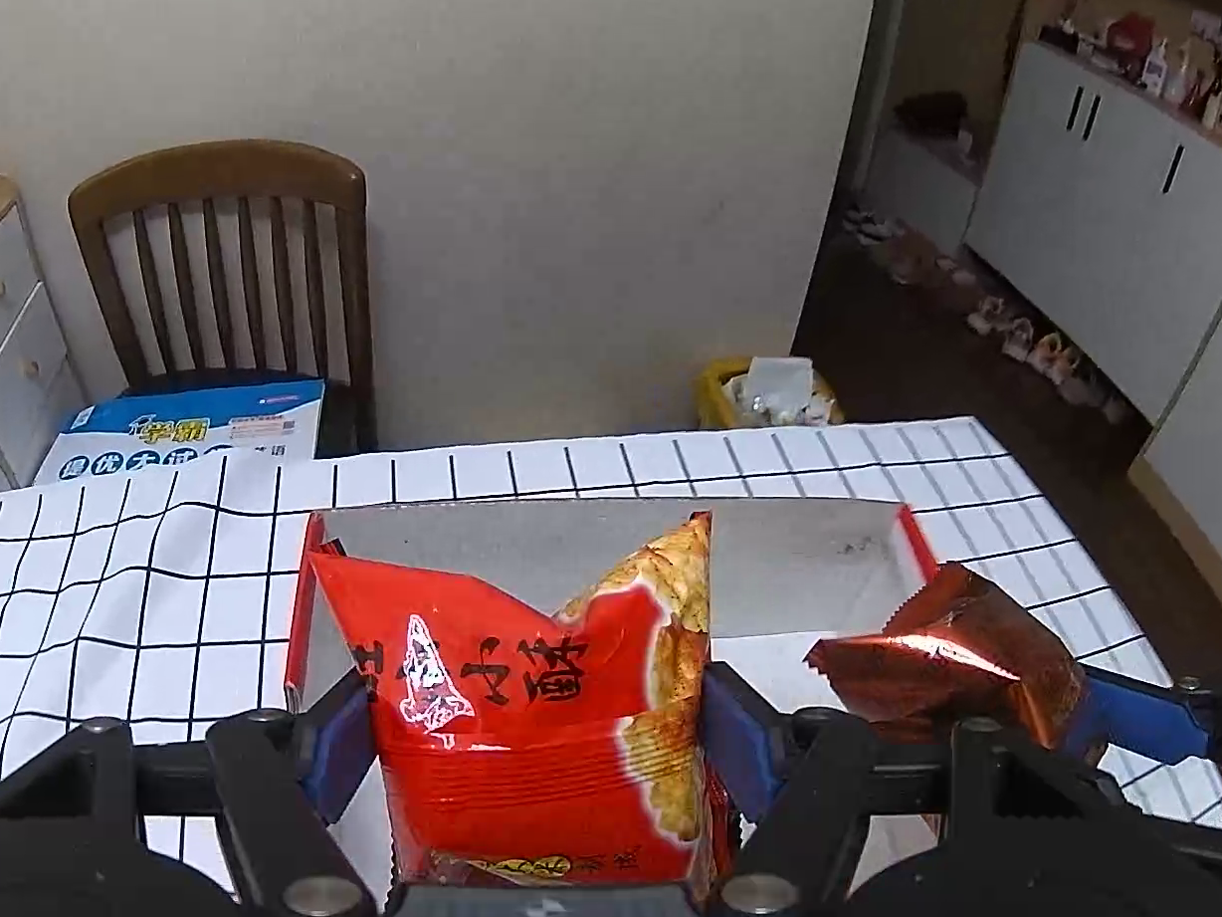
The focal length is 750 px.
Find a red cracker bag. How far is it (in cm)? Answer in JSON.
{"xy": [536, 745], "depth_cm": 12.1}
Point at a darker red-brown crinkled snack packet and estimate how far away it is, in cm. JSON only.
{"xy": [961, 650], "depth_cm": 14.8}
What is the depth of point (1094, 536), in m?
1.500
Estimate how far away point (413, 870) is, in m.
0.123
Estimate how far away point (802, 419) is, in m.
1.210
